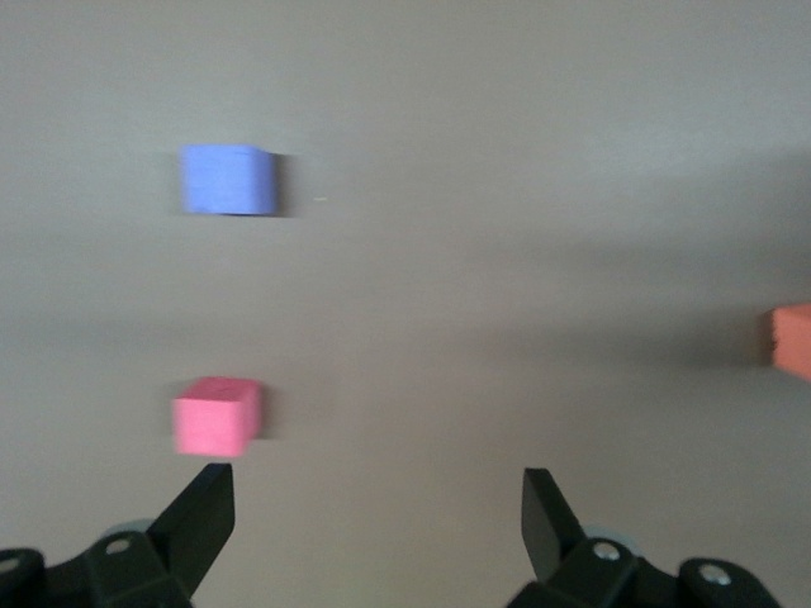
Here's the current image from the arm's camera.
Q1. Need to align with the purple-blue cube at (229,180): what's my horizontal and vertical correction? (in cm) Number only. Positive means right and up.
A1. [-15, +15]

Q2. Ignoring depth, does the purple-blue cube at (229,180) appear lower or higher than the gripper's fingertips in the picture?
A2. Higher.

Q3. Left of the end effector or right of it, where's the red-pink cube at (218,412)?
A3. left

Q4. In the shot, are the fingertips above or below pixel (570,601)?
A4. Above.

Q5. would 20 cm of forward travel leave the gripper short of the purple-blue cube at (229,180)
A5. Yes.

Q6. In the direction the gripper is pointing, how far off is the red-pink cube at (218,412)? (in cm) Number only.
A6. 31

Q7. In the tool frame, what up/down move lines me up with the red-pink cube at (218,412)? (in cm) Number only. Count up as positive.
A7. -7

